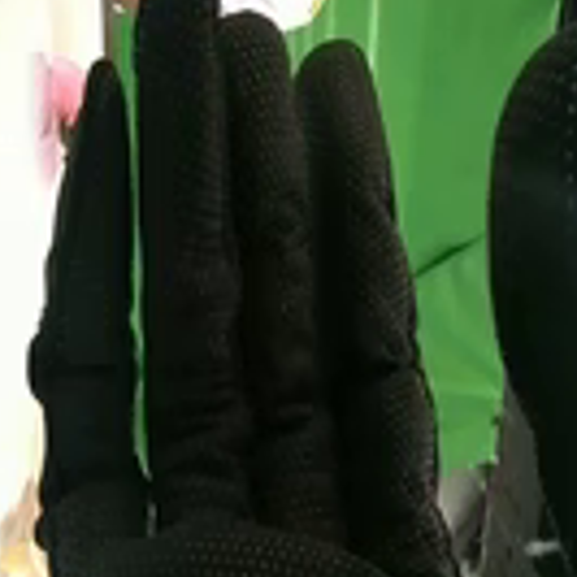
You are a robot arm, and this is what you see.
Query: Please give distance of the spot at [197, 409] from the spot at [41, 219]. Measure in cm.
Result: 24.8 cm
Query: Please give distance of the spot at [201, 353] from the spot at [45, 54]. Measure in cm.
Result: 27.0 cm
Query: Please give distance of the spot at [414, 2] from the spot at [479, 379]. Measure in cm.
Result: 73.6 cm
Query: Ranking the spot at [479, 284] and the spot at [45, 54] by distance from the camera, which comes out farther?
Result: The spot at [479, 284]
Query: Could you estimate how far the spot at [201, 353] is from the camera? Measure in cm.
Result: 8.8 cm
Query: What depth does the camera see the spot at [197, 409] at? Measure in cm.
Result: 8.8 cm
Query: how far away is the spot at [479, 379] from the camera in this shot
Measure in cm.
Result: 169.8 cm
